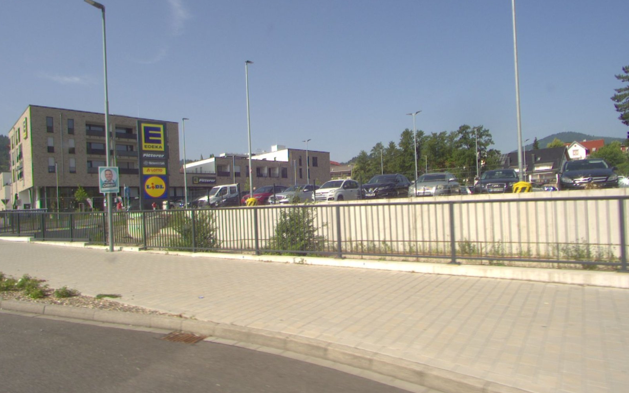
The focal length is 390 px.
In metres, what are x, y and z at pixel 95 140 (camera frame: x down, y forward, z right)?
(-9.46, 67.43, -38.70)

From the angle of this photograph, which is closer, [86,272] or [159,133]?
[86,272]

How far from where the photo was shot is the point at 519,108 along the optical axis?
14.7m

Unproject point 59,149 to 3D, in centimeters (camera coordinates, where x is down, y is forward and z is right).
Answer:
(-726, 6149, -4108)

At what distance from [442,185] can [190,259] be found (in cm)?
1053

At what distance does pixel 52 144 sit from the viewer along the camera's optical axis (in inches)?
2399

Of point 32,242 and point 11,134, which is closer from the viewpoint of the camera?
point 32,242

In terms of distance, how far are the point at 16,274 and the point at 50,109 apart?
64.7m

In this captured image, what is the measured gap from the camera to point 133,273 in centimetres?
834

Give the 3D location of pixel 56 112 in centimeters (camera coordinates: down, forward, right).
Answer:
(-1294, 6143, -4152)

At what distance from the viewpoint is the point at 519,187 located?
47.5 ft

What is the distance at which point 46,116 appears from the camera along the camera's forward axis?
60414mm

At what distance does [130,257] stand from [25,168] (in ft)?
243

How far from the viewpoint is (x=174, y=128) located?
7529 cm

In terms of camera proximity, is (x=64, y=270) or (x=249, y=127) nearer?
(x=64, y=270)

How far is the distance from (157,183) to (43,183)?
125ft

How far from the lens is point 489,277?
263 inches

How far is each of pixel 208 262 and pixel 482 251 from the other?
27.0ft

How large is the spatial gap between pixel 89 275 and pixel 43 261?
12.8ft

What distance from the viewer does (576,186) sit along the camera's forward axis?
13436mm

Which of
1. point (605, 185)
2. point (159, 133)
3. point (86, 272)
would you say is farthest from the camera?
point (159, 133)

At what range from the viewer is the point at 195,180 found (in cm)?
7778

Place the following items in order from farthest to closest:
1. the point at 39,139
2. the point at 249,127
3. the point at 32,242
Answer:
the point at 39,139, the point at 249,127, the point at 32,242
